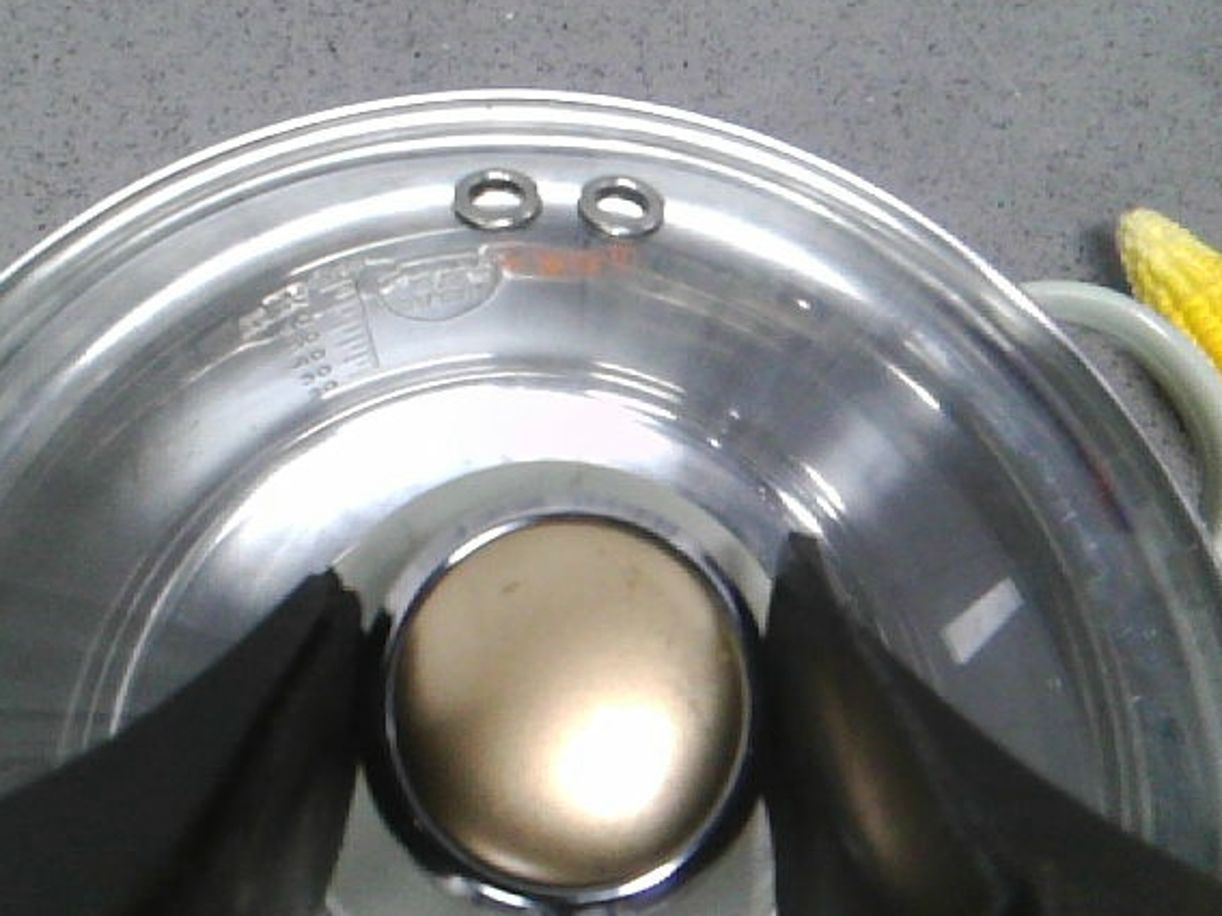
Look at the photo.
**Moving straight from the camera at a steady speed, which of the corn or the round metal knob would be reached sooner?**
the round metal knob

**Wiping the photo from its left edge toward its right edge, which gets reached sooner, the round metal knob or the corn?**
the round metal knob

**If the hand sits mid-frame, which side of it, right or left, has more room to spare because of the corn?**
left

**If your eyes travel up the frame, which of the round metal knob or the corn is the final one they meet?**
the corn

